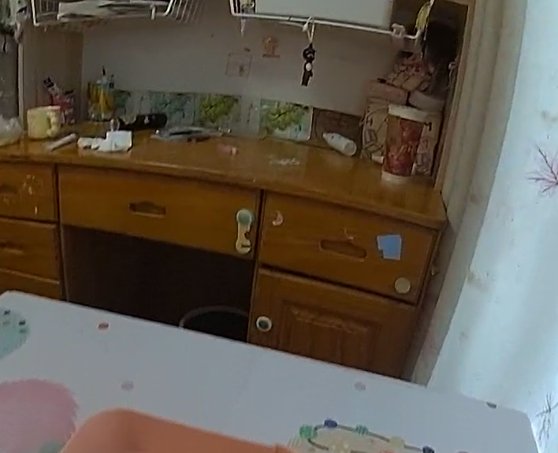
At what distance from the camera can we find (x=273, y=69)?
139.9cm

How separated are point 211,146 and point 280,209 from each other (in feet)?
1.08

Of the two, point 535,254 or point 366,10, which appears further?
point 366,10

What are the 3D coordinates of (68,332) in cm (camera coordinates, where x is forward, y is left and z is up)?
(51.1, 24.2, -11.4)

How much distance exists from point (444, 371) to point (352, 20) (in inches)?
31.11

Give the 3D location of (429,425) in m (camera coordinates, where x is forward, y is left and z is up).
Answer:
(0.441, -0.156, -0.191)

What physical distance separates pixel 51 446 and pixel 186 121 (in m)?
1.27

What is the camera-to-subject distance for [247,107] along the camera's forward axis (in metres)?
1.45

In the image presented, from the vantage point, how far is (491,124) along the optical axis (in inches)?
26.24

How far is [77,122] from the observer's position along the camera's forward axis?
1436 mm

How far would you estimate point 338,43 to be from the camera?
131.8 centimetres

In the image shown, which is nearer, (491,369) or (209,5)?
(491,369)

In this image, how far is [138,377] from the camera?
17.90 inches

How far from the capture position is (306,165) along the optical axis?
109.7 centimetres

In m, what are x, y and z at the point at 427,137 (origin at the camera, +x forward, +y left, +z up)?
(1.136, -0.357, 0.231)

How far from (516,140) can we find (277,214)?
0.53 metres

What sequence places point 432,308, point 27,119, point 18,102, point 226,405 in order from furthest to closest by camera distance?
point 18,102 → point 27,119 → point 432,308 → point 226,405

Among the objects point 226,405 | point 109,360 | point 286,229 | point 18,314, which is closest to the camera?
point 226,405

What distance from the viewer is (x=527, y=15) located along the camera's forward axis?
48.3 centimetres

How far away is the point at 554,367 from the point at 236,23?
1267 millimetres

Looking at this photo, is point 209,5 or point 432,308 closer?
point 432,308

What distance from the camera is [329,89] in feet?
4.50

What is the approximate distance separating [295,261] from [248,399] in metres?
0.54
